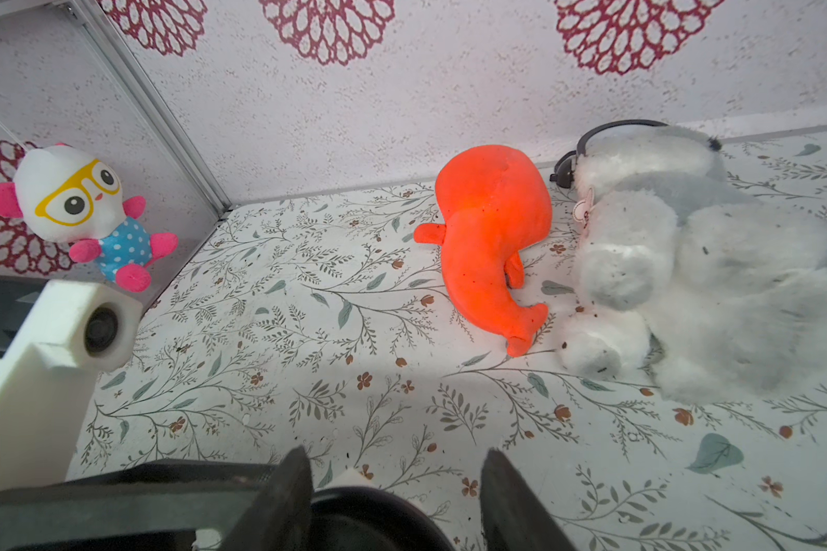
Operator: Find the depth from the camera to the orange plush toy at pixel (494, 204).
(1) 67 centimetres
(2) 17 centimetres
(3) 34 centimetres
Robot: 3
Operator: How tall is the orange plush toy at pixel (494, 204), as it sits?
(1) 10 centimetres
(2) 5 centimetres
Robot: 1
